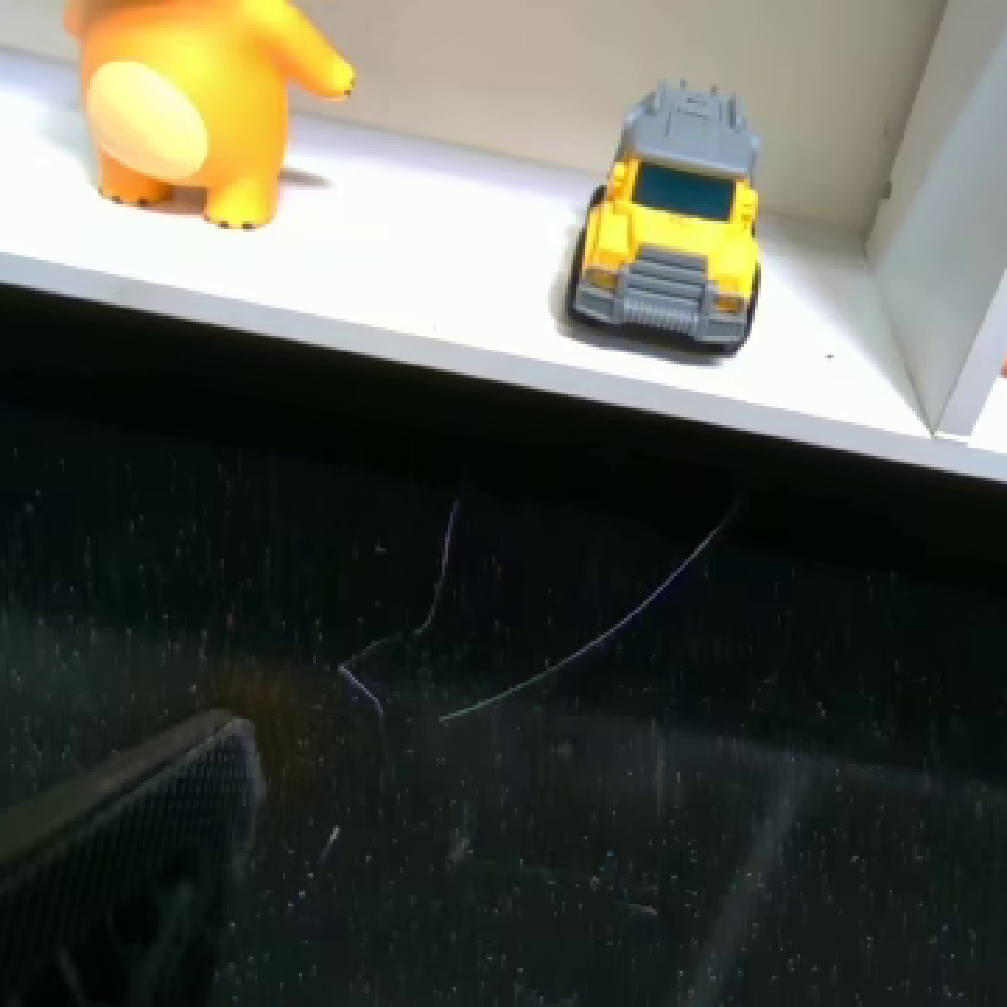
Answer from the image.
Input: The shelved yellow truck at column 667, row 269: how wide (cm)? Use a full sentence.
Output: A grasp on the shelved yellow truck at column 667, row 269 requires a jaw opening of about 5.2 cm.
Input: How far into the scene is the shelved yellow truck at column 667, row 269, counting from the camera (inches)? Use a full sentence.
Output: Relative to the camera, the shelved yellow truck at column 667, row 269 sits at a depth of 11.0 in.
